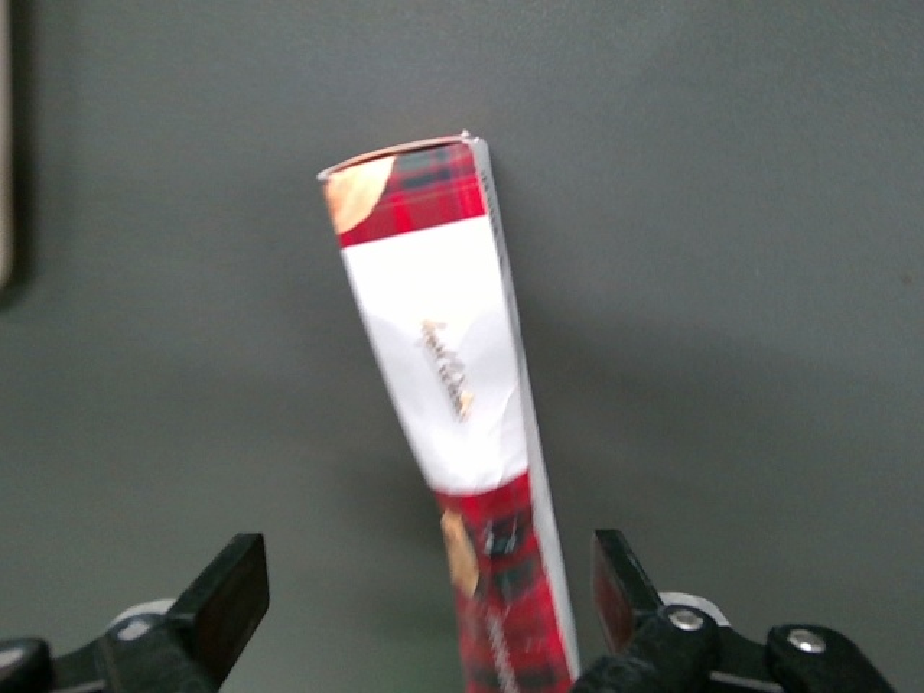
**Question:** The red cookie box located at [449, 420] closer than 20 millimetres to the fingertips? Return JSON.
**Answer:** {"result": false}

